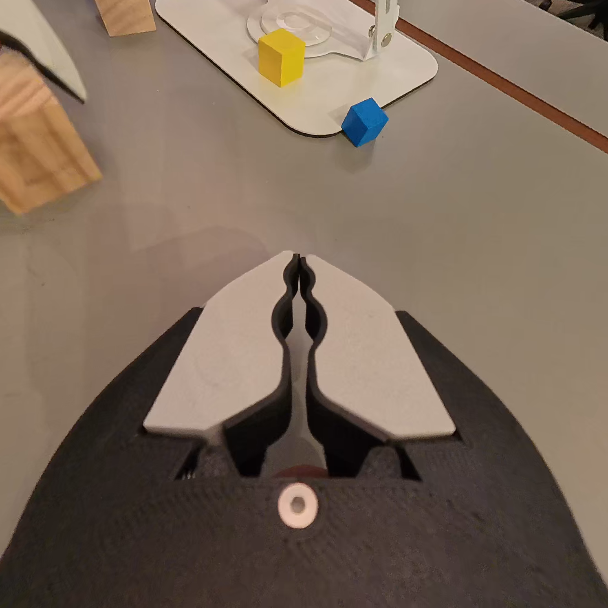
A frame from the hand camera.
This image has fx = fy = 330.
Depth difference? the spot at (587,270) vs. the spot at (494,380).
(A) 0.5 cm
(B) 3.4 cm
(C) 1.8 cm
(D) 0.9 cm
B
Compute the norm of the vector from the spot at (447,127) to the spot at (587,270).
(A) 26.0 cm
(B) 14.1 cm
B
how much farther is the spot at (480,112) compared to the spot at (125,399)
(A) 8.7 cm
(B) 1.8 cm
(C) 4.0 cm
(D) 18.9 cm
D
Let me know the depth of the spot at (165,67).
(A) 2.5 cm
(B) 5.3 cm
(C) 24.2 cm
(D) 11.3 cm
C
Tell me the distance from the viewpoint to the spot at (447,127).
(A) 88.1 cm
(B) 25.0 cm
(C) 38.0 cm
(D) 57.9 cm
B
